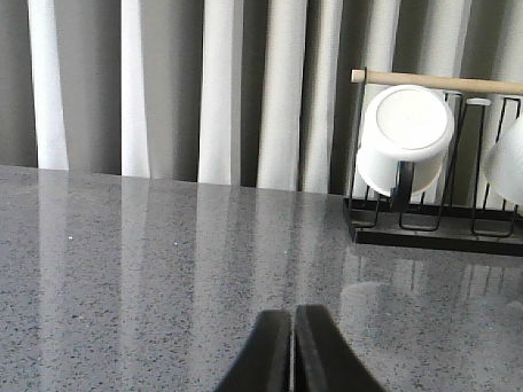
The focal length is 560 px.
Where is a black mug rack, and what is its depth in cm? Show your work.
Pixel: (380, 219)
Opposite edges: (450, 249), (463, 79)
Size in pixels = sqrt((463 - 450)**2 + (249 - 79)**2) = 170 px
Real size ~ 18.6 cm
Distance = focal length * real size / size in pixels = 560 * 18.6 / 170 = 61.3 cm
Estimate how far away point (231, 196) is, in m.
0.73
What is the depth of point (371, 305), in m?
0.46
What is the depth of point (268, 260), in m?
0.54
